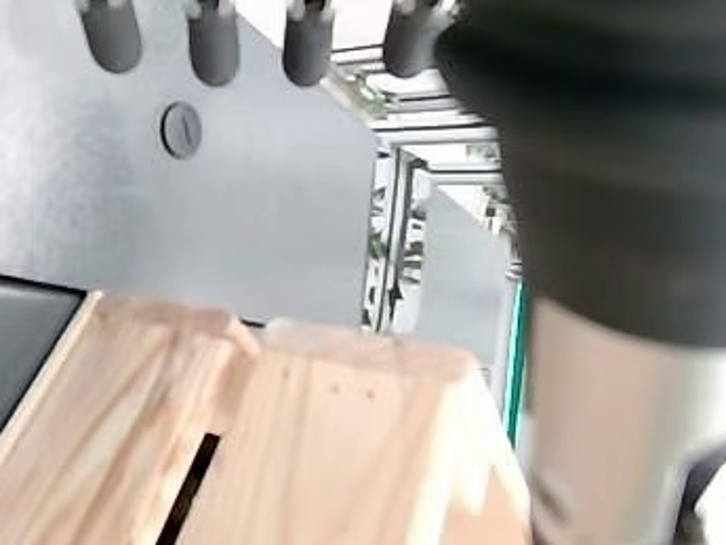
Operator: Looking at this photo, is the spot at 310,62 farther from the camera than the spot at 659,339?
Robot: Yes
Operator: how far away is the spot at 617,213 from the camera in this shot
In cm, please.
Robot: 6.3 cm
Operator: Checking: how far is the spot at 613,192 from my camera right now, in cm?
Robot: 6.2 cm
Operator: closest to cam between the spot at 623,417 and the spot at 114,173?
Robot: The spot at 623,417
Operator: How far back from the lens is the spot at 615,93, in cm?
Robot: 5.6 cm
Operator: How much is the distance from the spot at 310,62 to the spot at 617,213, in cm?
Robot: 13.3 cm
